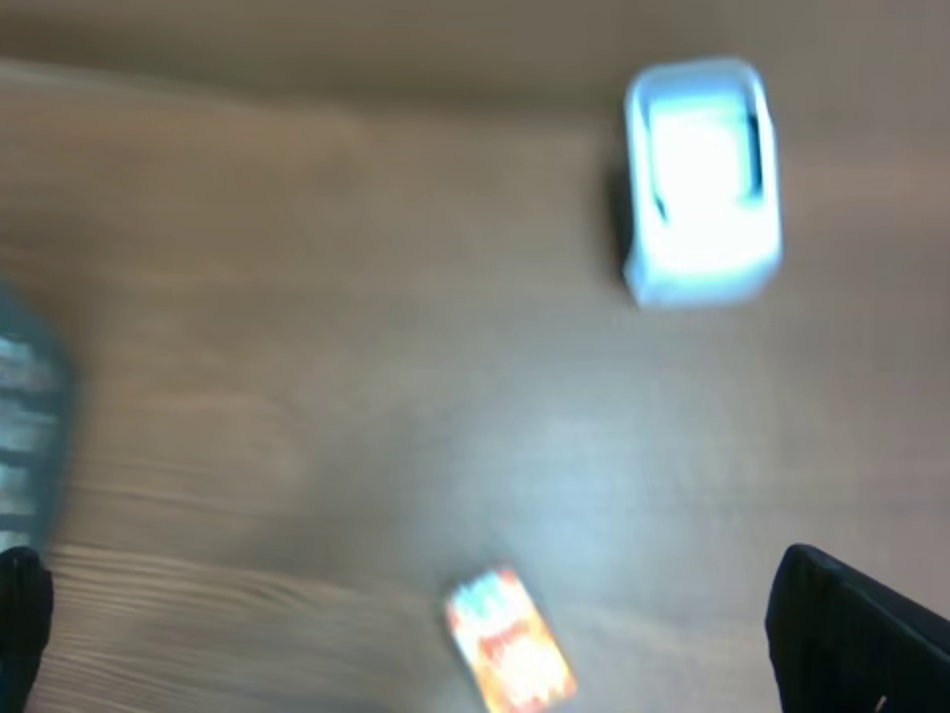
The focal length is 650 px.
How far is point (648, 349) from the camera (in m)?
0.454
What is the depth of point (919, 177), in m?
0.471
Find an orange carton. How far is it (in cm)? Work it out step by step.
Pixel: (509, 646)
Endpoints: (470, 662), (545, 626)
Apparent size = sqrt((545 - 470)^2 + (662 - 626)^2) = 83 px
Actual size: about 5.2 cm
Depth = focal length * actual size / apparent size = 650 * 5.2 / 83 = 40.7 cm
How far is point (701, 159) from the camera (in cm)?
40.6
